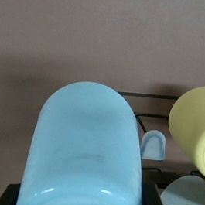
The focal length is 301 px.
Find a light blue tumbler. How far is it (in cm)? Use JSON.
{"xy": [82, 180], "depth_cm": 12.8}
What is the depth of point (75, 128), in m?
0.16
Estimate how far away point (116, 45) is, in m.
0.38
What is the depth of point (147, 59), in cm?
38.9
